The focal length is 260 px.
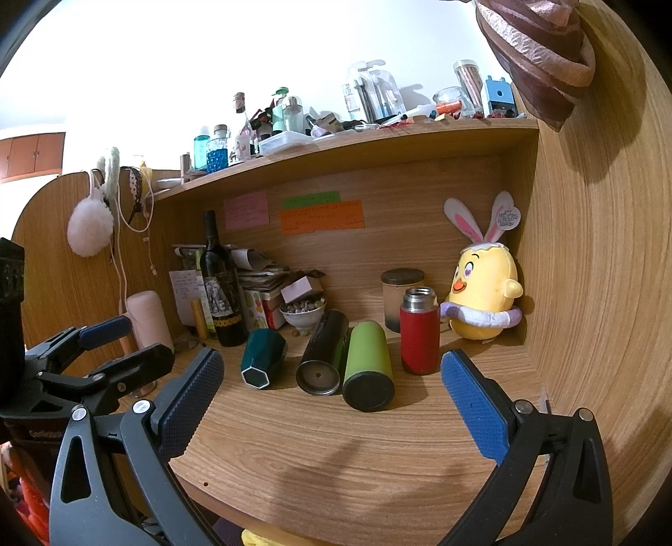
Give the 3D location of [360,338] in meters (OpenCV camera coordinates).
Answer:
(0.046, 0.093, 0.395)

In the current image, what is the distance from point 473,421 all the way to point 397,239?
50.8 centimetres

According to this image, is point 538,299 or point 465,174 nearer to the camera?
point 538,299

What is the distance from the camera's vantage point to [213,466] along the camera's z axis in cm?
21.8

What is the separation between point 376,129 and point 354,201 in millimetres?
257

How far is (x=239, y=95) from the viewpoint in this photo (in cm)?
39.6

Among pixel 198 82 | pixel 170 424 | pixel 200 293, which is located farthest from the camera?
pixel 198 82

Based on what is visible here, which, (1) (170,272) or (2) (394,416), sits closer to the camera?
(2) (394,416)

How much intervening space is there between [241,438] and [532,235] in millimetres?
525

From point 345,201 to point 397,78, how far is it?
1.106ft

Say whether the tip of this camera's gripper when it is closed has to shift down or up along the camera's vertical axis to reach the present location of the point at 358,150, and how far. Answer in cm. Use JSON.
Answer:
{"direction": "up", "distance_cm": 23.3}

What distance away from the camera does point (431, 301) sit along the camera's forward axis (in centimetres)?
34.5

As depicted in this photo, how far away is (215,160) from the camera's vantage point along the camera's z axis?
0.43 meters

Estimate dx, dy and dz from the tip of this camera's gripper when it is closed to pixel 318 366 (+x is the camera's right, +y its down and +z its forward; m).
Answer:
(-0.020, 0.088, 0.221)

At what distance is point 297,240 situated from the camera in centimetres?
63.1

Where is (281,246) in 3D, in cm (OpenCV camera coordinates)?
(-12.8, -8.1, 64.9)

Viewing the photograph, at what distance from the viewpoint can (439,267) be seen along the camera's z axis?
53.8 cm

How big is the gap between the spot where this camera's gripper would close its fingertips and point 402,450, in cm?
20.1

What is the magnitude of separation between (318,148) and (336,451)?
394 mm

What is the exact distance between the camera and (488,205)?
463 mm

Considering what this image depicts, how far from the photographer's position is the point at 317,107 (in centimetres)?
53.3

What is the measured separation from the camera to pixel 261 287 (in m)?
0.56

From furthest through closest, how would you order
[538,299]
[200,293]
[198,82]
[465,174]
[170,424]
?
[198,82] > [200,293] > [465,174] > [538,299] > [170,424]

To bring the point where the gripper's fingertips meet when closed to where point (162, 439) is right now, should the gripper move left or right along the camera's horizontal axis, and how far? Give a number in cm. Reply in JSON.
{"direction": "left", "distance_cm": 5.3}

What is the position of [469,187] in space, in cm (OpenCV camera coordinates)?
(29.2, -19.3, 46.7)

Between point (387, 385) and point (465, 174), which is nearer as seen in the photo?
point (387, 385)

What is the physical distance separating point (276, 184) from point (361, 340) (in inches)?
16.71
